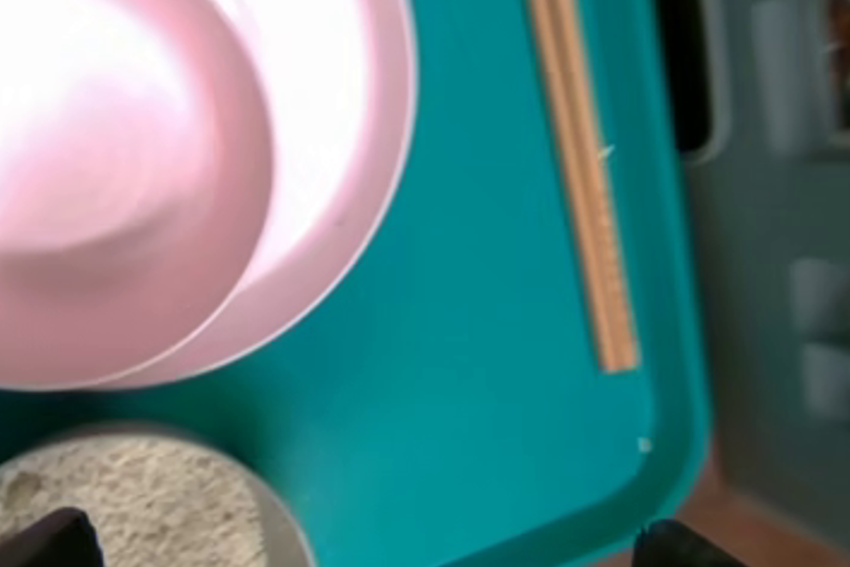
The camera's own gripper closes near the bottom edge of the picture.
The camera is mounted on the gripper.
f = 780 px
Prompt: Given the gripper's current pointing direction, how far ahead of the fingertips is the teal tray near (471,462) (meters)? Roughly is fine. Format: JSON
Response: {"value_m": 0.17}

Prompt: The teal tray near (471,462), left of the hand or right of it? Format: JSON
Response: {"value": "right"}

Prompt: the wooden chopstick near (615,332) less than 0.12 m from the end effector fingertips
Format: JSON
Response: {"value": false}

